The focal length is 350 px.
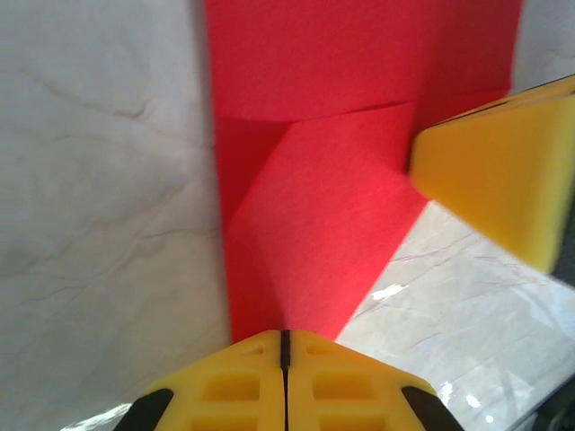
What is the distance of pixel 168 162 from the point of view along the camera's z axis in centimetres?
6.5

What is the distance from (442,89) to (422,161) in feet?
0.070

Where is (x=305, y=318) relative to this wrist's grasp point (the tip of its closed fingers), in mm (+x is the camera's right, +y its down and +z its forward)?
(5, -8, 3)

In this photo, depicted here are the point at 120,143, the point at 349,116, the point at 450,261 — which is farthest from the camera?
the point at 450,261

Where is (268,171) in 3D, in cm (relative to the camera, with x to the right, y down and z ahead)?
(-0.3, -0.9, 7.5)

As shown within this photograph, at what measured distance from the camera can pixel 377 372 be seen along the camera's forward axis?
0.067 metres

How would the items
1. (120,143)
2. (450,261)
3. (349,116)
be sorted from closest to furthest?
(120,143) → (349,116) → (450,261)

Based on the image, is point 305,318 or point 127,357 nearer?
point 127,357

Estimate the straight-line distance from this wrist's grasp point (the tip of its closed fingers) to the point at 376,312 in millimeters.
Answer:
38

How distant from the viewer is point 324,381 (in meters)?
0.069

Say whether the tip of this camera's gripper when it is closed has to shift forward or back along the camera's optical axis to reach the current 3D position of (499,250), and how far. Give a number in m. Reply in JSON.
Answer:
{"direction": "forward", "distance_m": 0.051}

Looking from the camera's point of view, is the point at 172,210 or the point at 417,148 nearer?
the point at 172,210

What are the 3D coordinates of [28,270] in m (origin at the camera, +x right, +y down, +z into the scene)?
(-0.043, 0.009, 0.059)

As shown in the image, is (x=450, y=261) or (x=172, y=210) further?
(x=450, y=261)

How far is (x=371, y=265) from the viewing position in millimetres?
103

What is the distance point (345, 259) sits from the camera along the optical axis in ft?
0.315

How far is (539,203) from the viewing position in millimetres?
66

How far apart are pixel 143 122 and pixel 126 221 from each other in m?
0.018

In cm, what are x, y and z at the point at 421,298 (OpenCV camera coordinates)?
(5.0, 2.9, 12.6)

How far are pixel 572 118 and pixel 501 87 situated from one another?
0.174ft

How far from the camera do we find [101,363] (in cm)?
7.2

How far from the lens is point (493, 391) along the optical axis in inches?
8.01

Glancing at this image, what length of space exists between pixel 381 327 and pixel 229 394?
6.6 cm

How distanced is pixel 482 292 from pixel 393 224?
3.05 inches

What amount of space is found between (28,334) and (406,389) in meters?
0.068

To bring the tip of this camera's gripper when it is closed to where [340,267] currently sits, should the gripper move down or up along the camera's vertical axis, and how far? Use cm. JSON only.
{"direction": "up", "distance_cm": 2.1}

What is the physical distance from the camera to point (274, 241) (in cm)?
8.2
